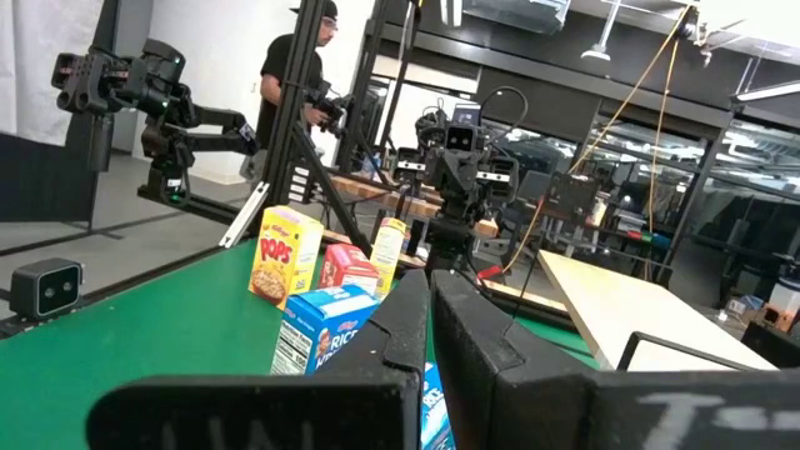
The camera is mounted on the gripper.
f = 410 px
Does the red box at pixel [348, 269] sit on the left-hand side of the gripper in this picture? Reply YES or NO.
YES
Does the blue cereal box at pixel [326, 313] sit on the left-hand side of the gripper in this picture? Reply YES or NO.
YES
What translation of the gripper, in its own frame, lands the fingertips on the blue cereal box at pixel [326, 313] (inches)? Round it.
left 2 inches, then down 4 inches, then forward 6 inches
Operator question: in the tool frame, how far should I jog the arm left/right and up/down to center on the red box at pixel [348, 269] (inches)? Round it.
left 2 inches, then down 5 inches
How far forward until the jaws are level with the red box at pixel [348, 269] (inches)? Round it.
about 11 inches
